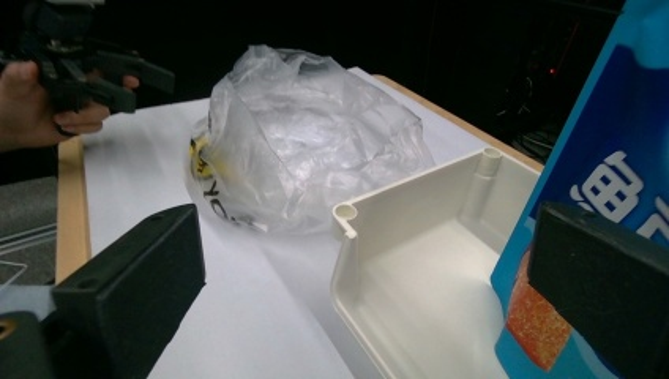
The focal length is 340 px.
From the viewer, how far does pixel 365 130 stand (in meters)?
0.454

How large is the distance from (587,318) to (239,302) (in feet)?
0.836

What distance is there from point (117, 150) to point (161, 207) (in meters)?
0.144

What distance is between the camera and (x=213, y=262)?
0.314 meters

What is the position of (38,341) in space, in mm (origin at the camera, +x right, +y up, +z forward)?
(-42, -21, 48)

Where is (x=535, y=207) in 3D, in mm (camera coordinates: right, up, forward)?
(144, -12, 243)

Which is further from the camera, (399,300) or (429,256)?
(429,256)

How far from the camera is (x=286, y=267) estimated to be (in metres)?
0.313

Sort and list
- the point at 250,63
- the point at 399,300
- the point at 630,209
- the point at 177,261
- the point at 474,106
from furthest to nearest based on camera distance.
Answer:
the point at 474,106
the point at 250,63
the point at 399,300
the point at 630,209
the point at 177,261

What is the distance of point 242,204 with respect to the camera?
12.81 inches

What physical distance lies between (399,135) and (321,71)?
0.647 ft

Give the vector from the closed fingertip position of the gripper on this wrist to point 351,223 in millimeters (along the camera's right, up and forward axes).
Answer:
(4, -16, 143)

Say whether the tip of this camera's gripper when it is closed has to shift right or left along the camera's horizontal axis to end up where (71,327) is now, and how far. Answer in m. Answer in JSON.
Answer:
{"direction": "left", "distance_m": 0.053}

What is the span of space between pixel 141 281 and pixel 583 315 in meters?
0.095

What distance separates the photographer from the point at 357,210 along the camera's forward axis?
0.272 m

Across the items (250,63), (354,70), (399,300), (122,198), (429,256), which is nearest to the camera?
(399,300)

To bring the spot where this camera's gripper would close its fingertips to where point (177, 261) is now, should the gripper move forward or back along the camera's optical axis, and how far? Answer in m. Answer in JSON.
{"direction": "back", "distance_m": 0.035}

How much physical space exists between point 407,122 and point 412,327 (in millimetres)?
216

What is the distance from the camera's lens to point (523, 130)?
187.8cm

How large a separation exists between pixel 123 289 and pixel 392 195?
9.53 inches

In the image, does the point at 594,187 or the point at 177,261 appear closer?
the point at 177,261

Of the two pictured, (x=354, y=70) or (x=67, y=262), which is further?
(x=354, y=70)

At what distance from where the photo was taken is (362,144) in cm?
45.5

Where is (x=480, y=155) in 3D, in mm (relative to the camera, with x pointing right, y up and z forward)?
(142, 34, 329)

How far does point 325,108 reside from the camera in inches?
20.21

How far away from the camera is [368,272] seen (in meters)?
0.311

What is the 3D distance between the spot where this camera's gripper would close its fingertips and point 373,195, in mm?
163
